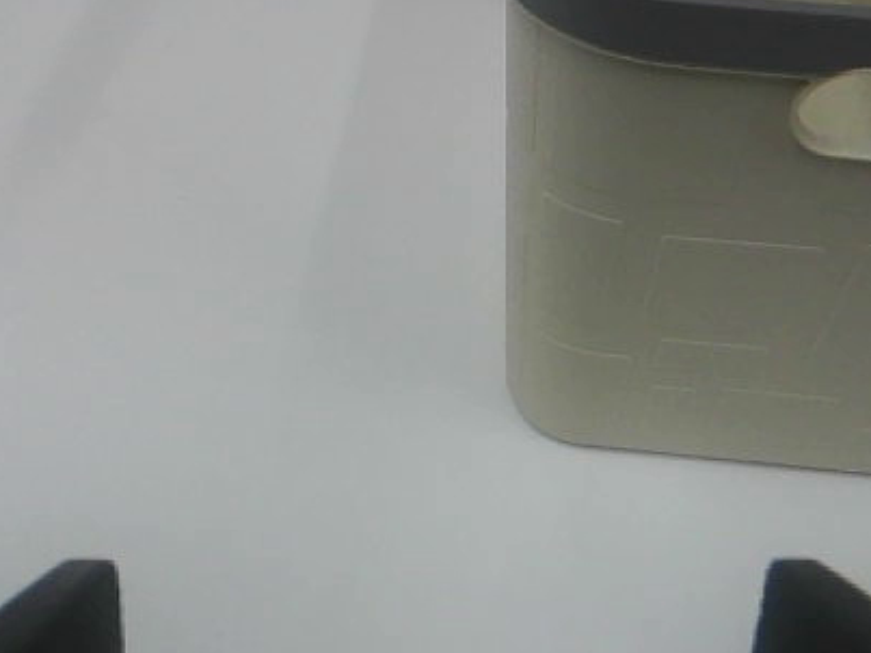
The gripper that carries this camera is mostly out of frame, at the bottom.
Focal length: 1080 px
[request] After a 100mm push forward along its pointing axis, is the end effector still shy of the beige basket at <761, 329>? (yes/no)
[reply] yes
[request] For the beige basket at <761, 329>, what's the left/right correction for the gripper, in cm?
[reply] right 11cm
